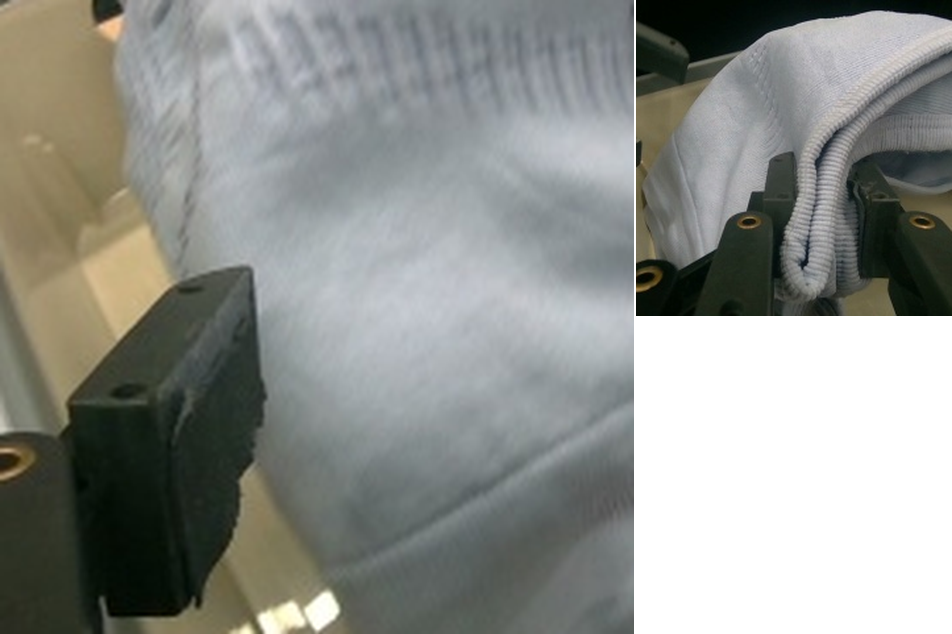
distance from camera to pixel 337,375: 0.11m.
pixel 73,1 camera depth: 0.25m.
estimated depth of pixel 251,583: 0.19m.
